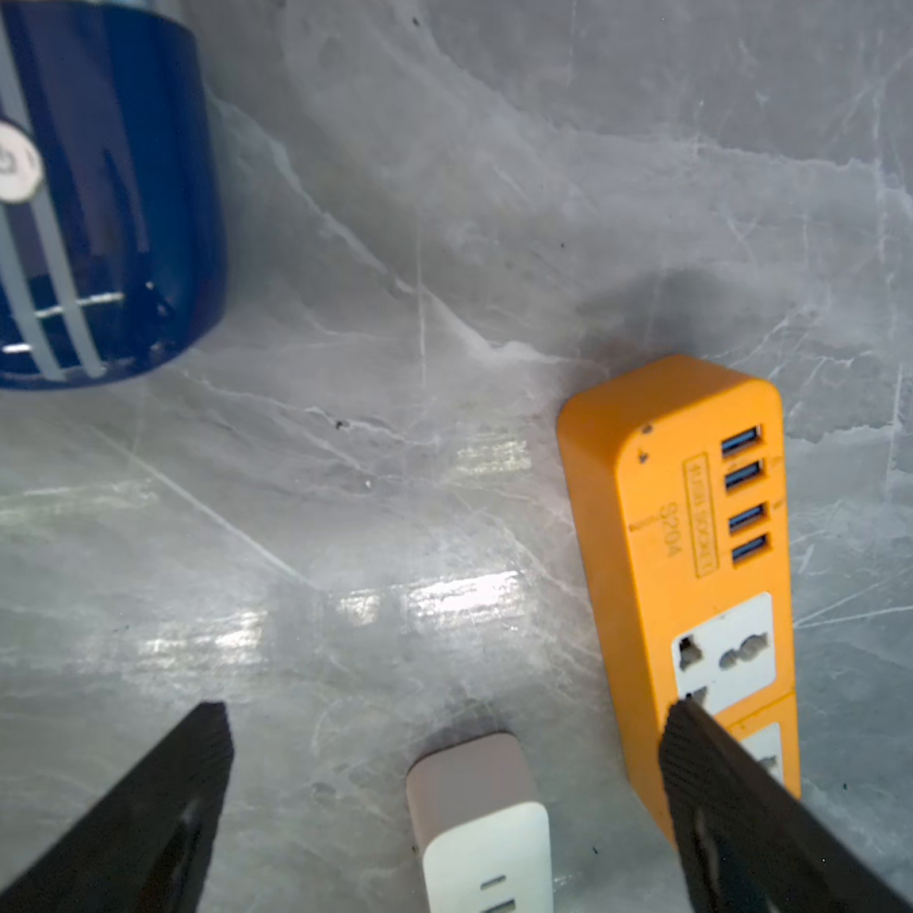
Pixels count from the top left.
Should the TCP slide left or right to align with the orange power strip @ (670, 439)?
Right.
how far till the fingertips are even with the white charger block
1.2 inches.
I'd like the distance from the camera to the orange power strip.
5.1 inches.
Would you say the end effector should go up or down, in its camera view, to point directly at the orange power strip?
Up.
If I wanted my jaws lined up with the white charger block, how far would I slide sideways?
0.3 inches right.
Which vertical way does the arm shift, in its camera's picture, to aim straight at the white charger block?
Down.
